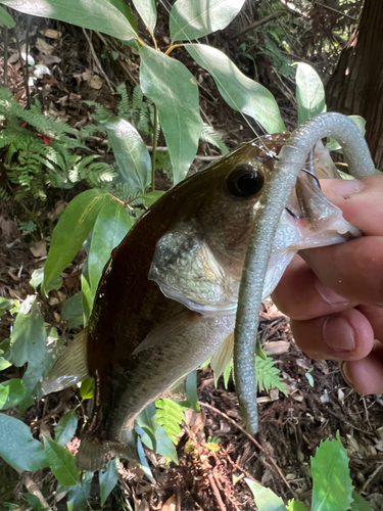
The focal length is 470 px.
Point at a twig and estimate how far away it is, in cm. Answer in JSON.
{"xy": [250, 439], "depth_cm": 44.0}
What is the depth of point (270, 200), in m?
0.15
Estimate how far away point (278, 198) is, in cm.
14.6
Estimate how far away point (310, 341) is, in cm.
24.7
